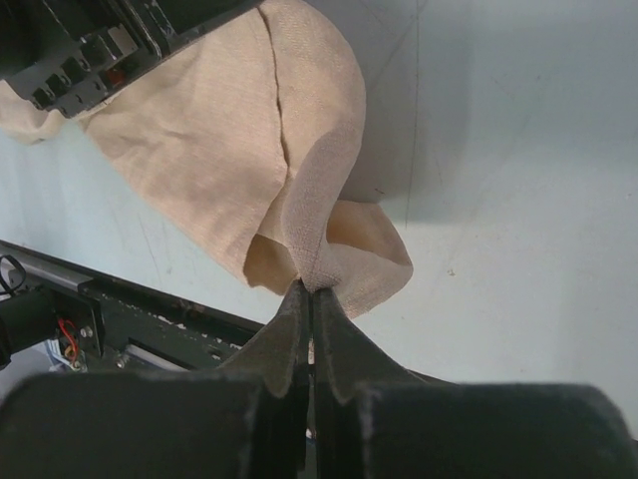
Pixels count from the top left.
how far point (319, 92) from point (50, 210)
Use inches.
About 16 in apart.
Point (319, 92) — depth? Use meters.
Approximately 0.22 m.
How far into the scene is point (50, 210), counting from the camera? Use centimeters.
Its depth is about 48 cm.
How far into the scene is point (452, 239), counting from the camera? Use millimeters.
Estimated at 239 mm.
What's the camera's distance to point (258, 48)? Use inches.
Around 10 in.
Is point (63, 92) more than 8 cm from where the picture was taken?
Yep
